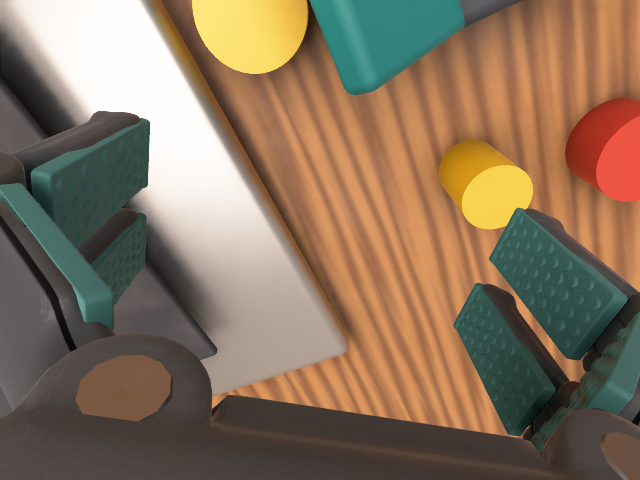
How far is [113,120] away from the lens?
0.099 meters

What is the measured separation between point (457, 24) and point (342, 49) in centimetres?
6.9

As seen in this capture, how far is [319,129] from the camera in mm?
255

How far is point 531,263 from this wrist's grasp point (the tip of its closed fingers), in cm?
6.2

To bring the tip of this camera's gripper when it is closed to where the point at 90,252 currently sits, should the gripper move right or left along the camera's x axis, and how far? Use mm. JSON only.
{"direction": "left", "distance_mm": 60}

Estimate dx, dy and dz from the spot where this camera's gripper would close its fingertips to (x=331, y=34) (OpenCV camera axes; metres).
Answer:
(0.003, -0.081, 0.028)

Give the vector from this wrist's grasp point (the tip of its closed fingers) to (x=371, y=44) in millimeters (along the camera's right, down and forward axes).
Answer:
(19, -77, 27)

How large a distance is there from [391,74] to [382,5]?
2.6 centimetres

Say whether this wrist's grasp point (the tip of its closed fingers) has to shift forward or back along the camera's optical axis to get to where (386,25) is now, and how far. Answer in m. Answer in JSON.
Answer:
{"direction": "forward", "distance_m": 0.030}

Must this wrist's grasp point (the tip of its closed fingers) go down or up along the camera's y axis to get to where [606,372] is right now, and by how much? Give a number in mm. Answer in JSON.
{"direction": "down", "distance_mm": 22}

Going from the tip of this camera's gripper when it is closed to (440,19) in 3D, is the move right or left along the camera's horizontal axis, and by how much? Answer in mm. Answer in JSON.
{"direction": "right", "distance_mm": 54}

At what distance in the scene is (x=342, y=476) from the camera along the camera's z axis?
3.3 centimetres

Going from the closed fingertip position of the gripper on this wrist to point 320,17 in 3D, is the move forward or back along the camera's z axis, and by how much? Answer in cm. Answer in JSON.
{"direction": "forward", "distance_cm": 2.7}

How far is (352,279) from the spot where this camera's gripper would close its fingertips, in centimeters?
19.0

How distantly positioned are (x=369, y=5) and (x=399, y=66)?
0.027 meters

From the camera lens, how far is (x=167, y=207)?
0.255 metres

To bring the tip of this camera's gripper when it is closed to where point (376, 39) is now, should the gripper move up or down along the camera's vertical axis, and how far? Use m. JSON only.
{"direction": "up", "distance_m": 0.079}

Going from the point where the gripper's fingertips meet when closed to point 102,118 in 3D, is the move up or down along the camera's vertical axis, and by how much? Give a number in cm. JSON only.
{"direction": "up", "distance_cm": 3.0}

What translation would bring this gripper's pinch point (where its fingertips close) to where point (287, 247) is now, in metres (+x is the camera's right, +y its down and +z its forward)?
(-0.024, 0.006, 0.145)

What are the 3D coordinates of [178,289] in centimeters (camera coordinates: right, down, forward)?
(-10.4, 3.6, 28.9)
